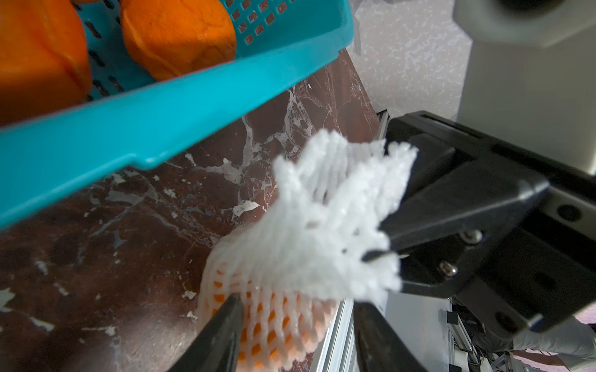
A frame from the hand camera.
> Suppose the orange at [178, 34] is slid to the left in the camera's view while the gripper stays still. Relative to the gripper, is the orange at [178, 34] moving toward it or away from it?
Away from it
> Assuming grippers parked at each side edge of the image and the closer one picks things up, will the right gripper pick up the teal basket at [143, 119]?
No
